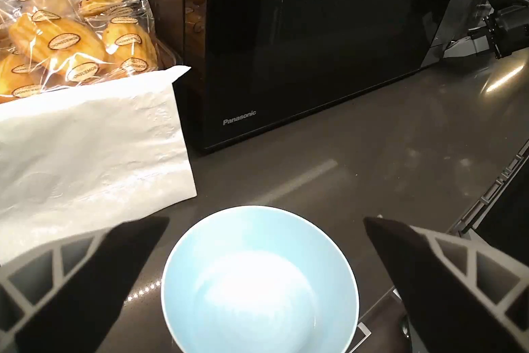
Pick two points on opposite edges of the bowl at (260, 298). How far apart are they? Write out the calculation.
Physical size: about 11.9 cm
Edges: (167, 260), (353, 337)
Apparent size = sqrt((353 - 167)^2 + (337 - 260)^2) = 201 px
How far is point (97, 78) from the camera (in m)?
0.241
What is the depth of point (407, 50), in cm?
48.2
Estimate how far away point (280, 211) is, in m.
0.235
